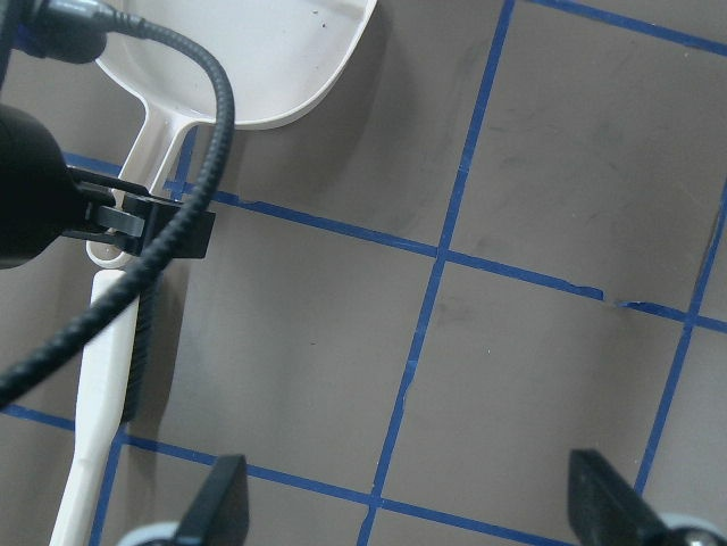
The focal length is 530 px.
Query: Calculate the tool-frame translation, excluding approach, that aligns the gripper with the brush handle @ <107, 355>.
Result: The alignment correction needed for the brush handle @ <107, 355> in the tool frame is 22.3 cm to the left and 3.5 cm down.
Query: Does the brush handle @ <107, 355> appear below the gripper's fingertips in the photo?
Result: No.
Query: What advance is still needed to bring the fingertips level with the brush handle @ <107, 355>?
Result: To be level with the brush handle @ <107, 355>, the gripper must still advance 26.1 cm.
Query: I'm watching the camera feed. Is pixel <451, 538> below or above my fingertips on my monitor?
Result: In the camera image, pixel <451, 538> is below the fingertips.
